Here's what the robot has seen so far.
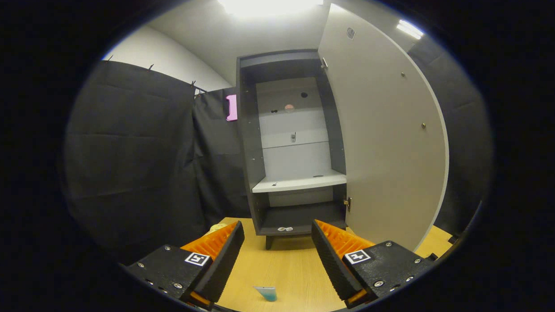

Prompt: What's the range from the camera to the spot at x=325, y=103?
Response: From the viewpoint of this photo, the spot at x=325, y=103 is 25.9 centimetres away.

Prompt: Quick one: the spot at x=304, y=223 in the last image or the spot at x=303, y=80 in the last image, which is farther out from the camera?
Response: Of the two, the spot at x=303, y=80 in the last image and the spot at x=304, y=223 in the last image, the farther is the spot at x=303, y=80 in the last image.

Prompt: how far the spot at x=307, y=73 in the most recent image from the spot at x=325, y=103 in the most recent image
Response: From the spot at x=307, y=73 in the most recent image to the spot at x=325, y=103 in the most recent image it is 9.0 centimetres.

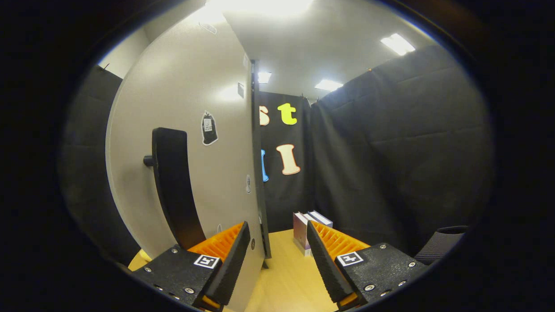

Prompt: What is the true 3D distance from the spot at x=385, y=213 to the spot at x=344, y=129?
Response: Between the spot at x=385, y=213 and the spot at x=344, y=129, the distance is 84.5 centimetres.

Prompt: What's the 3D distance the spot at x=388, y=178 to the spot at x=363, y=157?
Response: The actual distance between the spot at x=388, y=178 and the spot at x=363, y=157 is close to 26.7 centimetres.

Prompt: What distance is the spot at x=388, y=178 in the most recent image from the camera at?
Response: The spot at x=388, y=178 in the most recent image has a depth from the camera of 74.8 centimetres.

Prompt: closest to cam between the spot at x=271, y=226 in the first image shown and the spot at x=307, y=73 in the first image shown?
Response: Between the spot at x=271, y=226 in the first image shown and the spot at x=307, y=73 in the first image shown, the lens is nearest to the spot at x=271, y=226 in the first image shown.

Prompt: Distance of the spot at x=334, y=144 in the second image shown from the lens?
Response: The camera depth at the spot at x=334, y=144 in the second image shown is 123.1 centimetres.

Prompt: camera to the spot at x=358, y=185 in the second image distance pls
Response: The distance between the lens and the spot at x=358, y=185 in the second image is 96.1 centimetres.

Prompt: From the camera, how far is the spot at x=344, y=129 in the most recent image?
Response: In camera coordinates, the spot at x=344, y=129 in the most recent image has a depth of 114.0 centimetres.

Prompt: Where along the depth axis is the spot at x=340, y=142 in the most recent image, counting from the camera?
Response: In camera coordinates, the spot at x=340, y=142 in the most recent image has a depth of 117.5 centimetres.

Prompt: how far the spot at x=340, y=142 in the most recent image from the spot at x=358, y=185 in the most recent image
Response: The actual distance between the spot at x=340, y=142 in the most recent image and the spot at x=358, y=185 in the most recent image is close to 44.5 centimetres.

